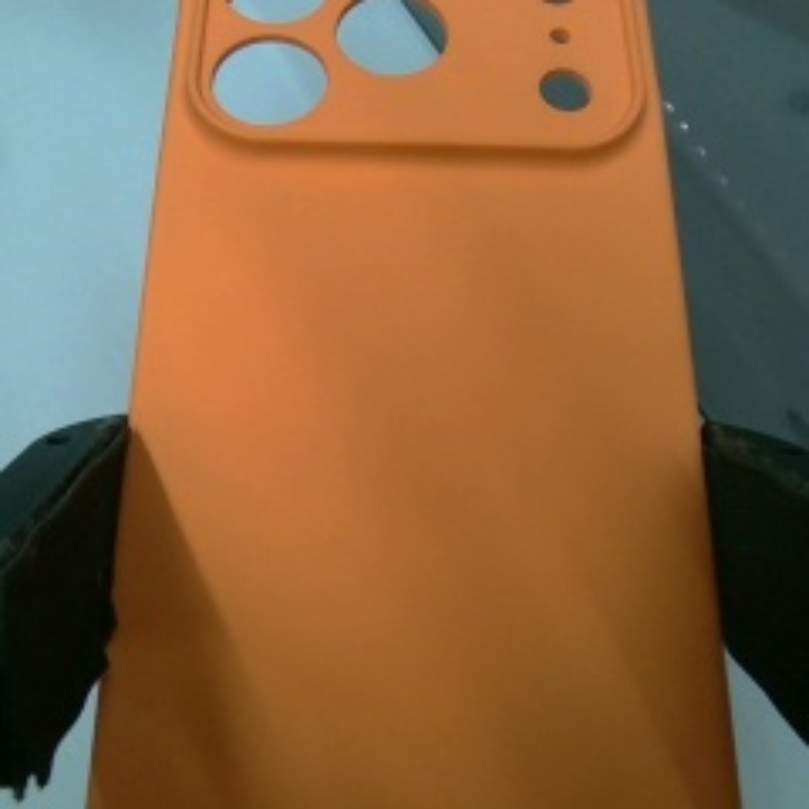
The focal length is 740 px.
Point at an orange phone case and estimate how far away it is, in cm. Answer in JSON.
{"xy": [419, 635], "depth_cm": 7.7}
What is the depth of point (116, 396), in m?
0.175
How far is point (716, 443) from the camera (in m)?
0.082
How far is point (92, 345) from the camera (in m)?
0.180
